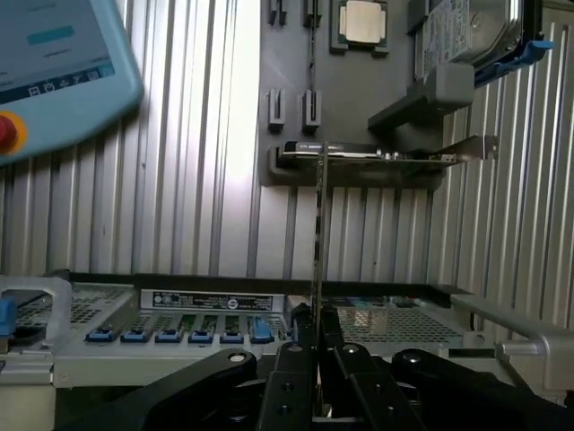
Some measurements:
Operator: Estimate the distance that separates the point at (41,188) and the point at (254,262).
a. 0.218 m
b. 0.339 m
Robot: a
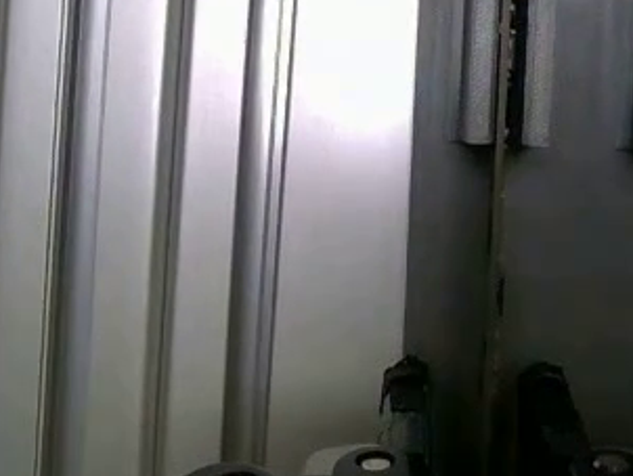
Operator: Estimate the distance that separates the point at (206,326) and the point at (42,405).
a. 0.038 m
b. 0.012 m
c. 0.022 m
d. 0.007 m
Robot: a
